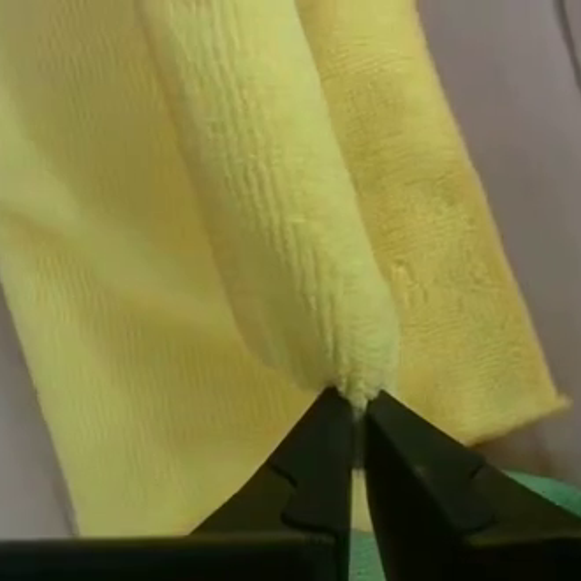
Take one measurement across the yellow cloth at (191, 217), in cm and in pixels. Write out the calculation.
True size: about 13.5 cm
Opposite edges: (3, 286), (453, 122)
Size in pixels = sqrt((453 - 3)^2 + (286 - 122)^2) = 479 px
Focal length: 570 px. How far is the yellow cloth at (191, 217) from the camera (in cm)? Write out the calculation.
Distance = focal length * true size / size in pixels = 570 * 13.5 / 479 = 16.1 cm
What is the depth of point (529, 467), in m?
0.158
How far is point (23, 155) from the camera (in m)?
0.164
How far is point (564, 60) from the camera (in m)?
0.145
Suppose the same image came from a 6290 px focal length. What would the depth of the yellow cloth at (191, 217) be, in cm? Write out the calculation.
Distance = focal length * true size / size in pixels = 6290 * 13.5 / 479 = 177.3 cm
